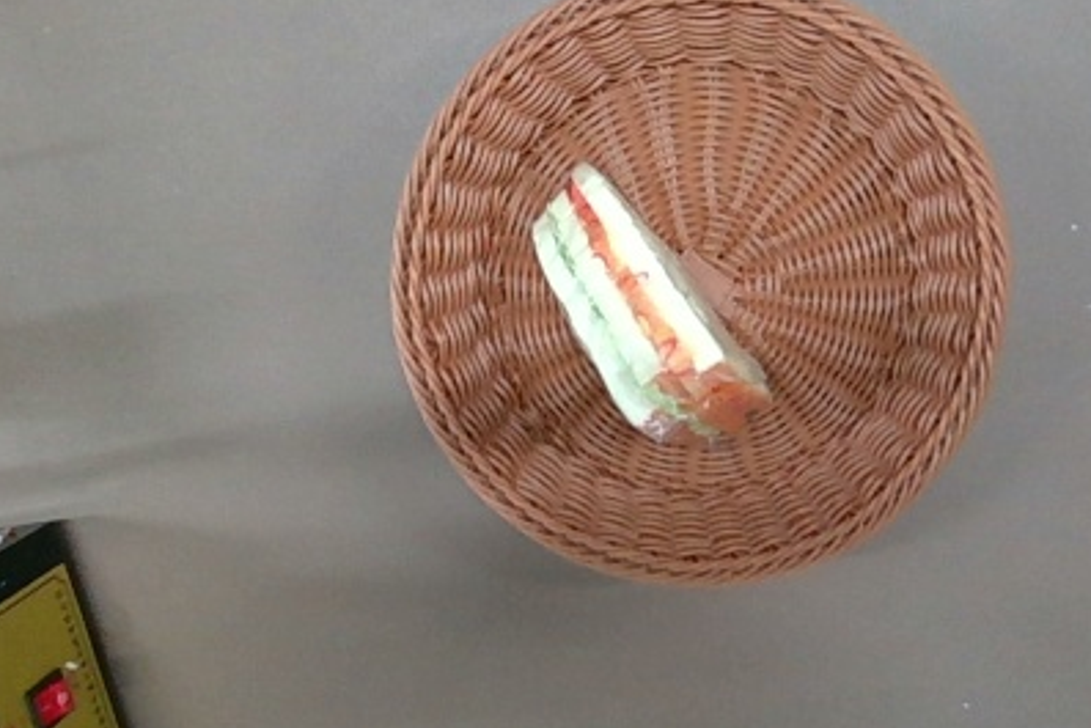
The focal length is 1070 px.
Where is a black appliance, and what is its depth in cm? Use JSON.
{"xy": [31, 712], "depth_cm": 54.4}
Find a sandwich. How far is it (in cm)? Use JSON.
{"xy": [647, 311], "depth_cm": 45.9}
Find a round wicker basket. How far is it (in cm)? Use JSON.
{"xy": [853, 188], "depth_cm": 53.0}
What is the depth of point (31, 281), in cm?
56.9
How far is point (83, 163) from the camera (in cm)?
55.1
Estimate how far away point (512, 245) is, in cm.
54.5
